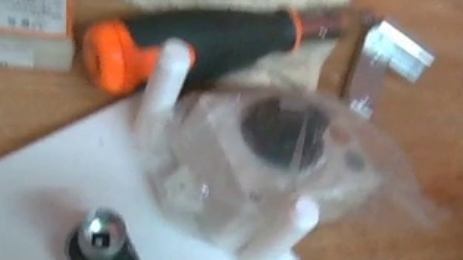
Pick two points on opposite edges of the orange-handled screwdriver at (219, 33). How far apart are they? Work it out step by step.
True span ≈ 3.2 cm
Edges: (216, 10), (225, 74)
Span in pixels = √((225 − 216)² + (74 − 10)²) = 65 px
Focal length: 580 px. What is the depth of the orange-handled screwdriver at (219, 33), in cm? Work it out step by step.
Distance from the camera = focal length × true span ÷ span in pixels = 580 × 3.2 ÷ 65 = 28.6 cm
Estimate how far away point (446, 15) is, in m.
0.43
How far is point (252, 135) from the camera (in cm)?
24.3
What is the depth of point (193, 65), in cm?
27.7
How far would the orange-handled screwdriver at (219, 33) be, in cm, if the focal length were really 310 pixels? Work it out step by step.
Distance from the camera = focal length × true span ÷ span in pixels = 310 × 3.2 ÷ 65 = 15.3 cm
